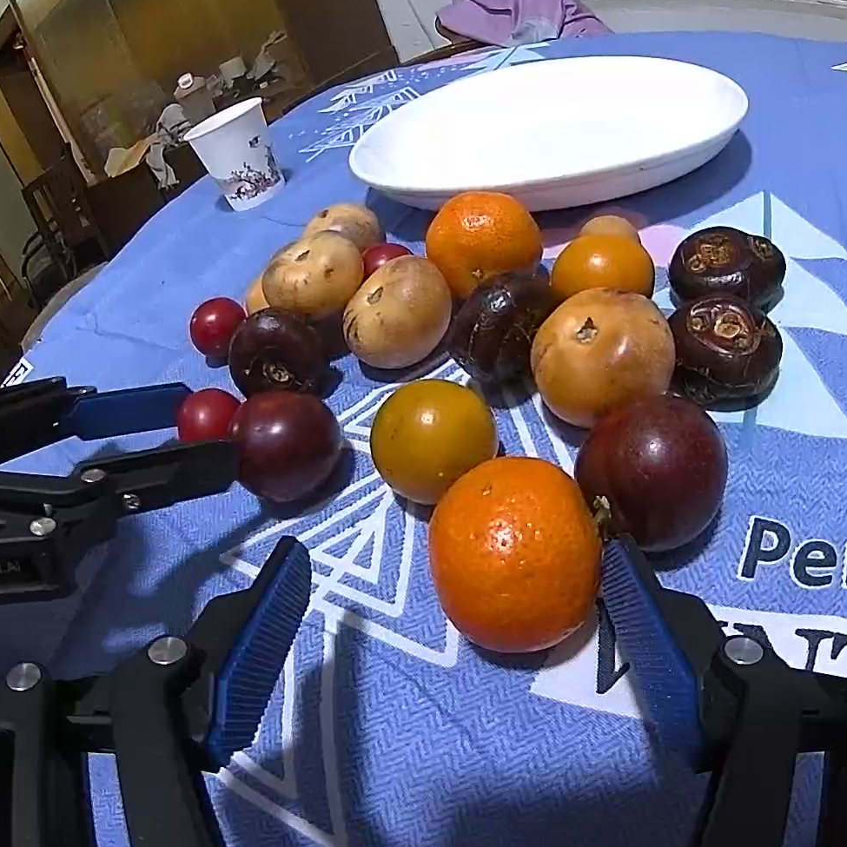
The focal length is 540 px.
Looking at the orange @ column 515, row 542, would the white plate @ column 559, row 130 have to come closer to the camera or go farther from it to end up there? closer
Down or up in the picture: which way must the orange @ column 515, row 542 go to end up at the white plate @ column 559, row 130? up
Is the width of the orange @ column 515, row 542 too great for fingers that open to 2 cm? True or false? true
